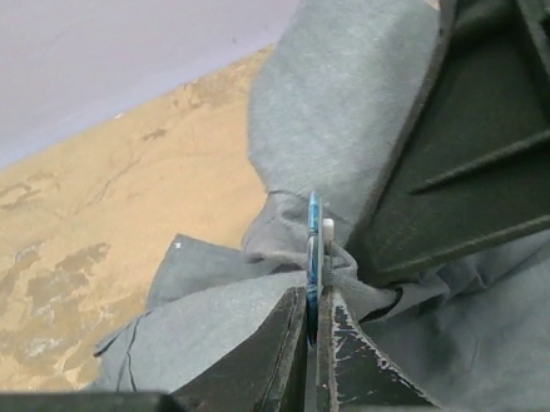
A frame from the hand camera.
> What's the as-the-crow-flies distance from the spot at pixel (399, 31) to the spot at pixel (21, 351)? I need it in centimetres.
Approximately 28.9 cm.
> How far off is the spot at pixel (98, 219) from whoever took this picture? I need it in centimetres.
Looks like 43.3 cm.
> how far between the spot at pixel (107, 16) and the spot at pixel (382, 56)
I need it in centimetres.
Straight line: 43.9 cm.
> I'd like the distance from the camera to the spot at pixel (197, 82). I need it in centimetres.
The spot at pixel (197, 82) sits about 60.0 cm away.
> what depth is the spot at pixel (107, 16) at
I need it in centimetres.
I'd estimate 55.6 cm.
